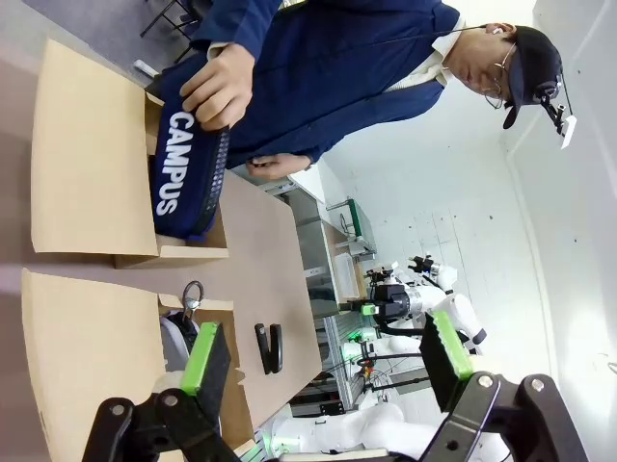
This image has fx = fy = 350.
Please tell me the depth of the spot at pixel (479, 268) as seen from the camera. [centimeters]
346.0 centimeters
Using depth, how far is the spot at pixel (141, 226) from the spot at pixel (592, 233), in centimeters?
298.0 centimeters
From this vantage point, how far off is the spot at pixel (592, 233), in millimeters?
2105 millimeters
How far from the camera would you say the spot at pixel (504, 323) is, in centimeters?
322.0 centimeters
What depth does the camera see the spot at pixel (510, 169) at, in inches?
140.8 inches
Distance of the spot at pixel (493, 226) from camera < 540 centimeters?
yes
